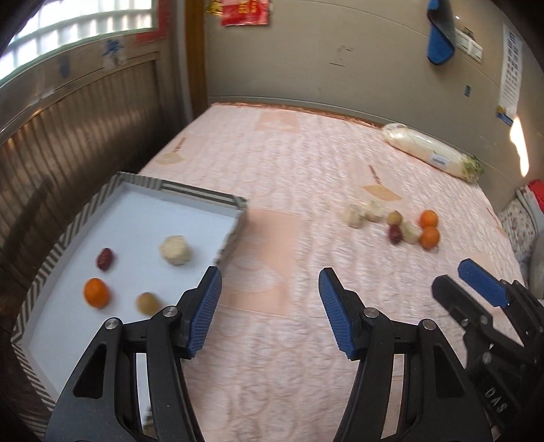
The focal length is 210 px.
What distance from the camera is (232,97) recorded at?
0.683 m

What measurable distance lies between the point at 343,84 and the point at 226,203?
0.646 metres

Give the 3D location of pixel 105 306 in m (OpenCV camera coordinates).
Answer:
(-0.179, 0.092, 0.163)

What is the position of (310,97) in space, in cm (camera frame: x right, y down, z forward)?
(14.6, -44.4, 64.2)

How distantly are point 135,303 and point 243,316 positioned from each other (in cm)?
11.5

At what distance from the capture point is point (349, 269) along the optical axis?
8.60 inches

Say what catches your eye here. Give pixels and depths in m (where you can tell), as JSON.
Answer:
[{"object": "tan fruit", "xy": [147, 302], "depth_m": 0.158}, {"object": "dark red fruit", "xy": [104, 259], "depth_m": 0.186}, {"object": "pale chunk", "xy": [175, 251], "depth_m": 0.197}, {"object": "ribbed panel", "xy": [85, 119]}]

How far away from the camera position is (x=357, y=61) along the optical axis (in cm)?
50.2

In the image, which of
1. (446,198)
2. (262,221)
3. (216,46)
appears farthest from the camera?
(216,46)

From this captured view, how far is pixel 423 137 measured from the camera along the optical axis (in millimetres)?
378

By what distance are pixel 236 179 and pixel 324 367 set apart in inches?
10.68

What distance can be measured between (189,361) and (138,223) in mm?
188

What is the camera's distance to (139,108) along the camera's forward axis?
41.6 cm

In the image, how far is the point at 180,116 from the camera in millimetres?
618

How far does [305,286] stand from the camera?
0.203 metres

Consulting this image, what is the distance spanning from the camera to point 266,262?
0.220m

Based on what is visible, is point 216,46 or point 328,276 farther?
point 216,46
